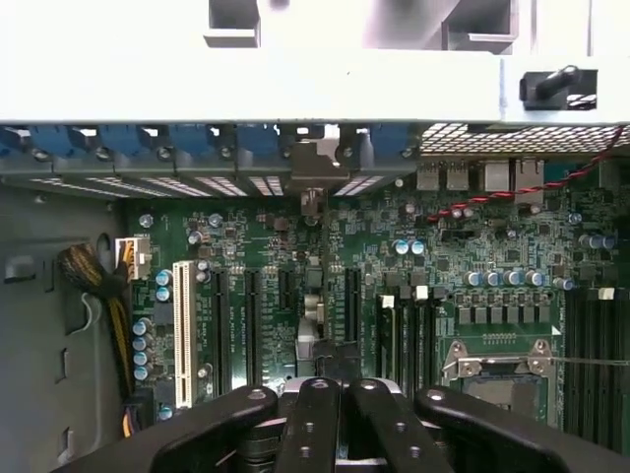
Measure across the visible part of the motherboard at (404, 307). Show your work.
True span ≈ 31.4 cm
Edge pixels: (133, 293), (622, 319)
Span in pixels = √((622 − 133)² + (319 − 293)²) = 490 px
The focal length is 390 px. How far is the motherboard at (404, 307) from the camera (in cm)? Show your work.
Depth = focal length × true span / span in pixels = 390 × 31.4 / 490 = 25.0 cm
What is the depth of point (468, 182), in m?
0.231
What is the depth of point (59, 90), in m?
0.087
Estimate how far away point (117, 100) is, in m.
0.088
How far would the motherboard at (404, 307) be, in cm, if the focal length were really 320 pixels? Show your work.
Depth = focal length × true span / span in pixels = 320 × 31.4 / 490 = 20.5 cm
